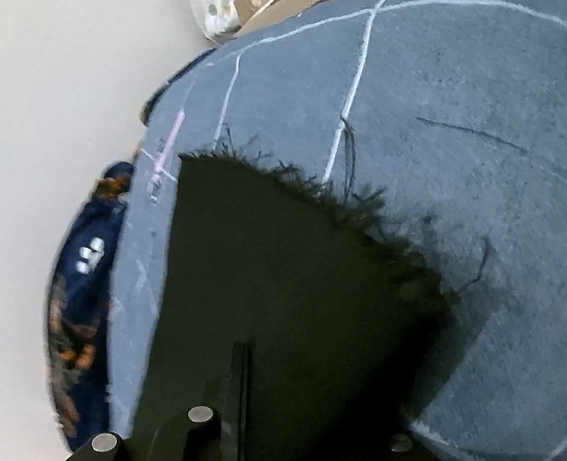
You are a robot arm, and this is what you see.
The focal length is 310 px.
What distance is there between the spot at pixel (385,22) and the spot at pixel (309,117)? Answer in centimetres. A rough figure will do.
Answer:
Approx. 5 centimetres.
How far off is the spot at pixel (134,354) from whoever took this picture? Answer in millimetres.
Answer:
Approx. 351 millimetres.
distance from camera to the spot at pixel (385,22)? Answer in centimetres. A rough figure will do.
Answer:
Approx. 10 centimetres.
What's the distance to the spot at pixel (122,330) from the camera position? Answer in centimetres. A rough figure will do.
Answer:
Approx. 43 centimetres.
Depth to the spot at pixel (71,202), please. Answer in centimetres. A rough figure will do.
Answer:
Approx. 55 centimetres.
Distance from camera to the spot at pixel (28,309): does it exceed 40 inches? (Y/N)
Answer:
N.
